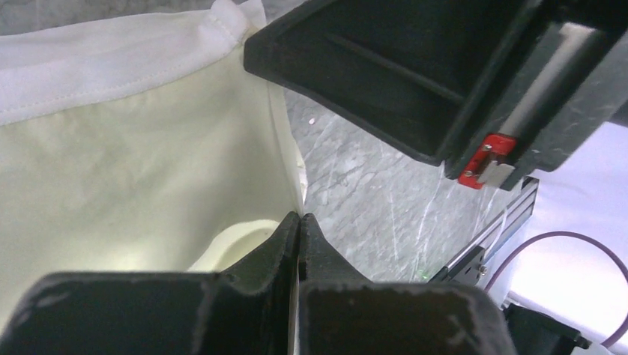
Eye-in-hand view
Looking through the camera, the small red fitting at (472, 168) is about ten centimetres away.
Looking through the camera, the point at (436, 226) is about thirty-six centimetres away.
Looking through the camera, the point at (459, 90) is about nine centimetres away.
